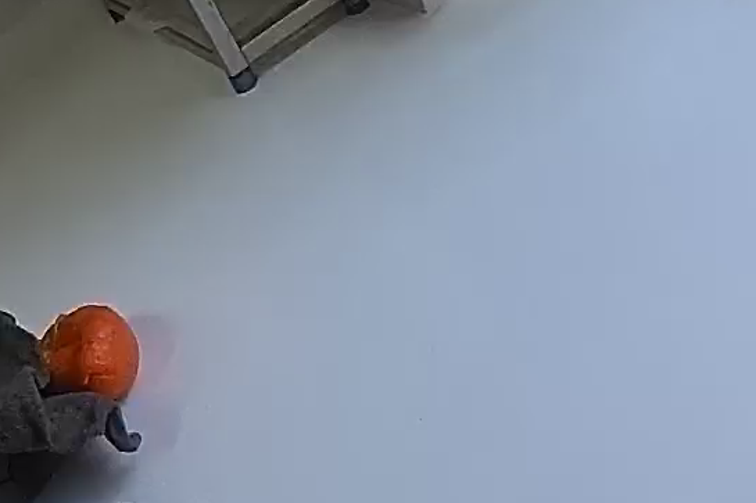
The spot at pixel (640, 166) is 0 mm above the countertop.
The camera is 182 mm above the countertop.
